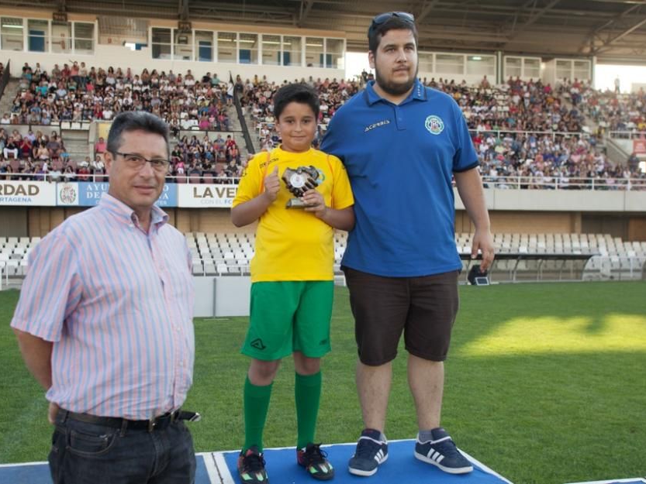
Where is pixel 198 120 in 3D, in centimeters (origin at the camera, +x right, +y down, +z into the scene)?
(-521, -511, 2707)

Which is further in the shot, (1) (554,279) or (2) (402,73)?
(1) (554,279)

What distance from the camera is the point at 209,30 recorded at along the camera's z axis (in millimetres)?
31340

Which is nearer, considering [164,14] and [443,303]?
[443,303]

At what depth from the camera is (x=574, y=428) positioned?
4.89 m

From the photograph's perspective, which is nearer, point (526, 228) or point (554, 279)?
point (554, 279)

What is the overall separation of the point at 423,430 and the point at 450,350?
494 centimetres

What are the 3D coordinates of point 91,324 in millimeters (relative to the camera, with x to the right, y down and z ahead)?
(-734, 263, 2030)

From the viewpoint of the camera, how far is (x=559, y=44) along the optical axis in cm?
3790

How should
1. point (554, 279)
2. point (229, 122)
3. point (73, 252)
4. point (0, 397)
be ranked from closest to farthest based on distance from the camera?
point (73, 252) < point (0, 397) < point (554, 279) < point (229, 122)

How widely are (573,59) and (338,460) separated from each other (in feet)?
131

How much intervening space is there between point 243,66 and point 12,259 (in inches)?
643

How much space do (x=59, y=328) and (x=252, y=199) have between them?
1323 millimetres

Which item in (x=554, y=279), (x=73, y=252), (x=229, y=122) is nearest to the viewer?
(x=73, y=252)

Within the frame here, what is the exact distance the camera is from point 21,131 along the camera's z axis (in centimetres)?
2512

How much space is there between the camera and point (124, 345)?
2059mm

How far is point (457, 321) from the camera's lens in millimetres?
11010

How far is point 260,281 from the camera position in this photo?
3077mm

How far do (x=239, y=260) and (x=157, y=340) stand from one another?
59.7ft

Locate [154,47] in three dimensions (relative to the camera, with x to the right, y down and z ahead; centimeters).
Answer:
(-807, -934, 3088)

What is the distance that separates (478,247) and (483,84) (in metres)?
33.5

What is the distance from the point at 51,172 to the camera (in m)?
22.0

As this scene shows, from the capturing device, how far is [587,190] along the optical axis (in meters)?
27.5
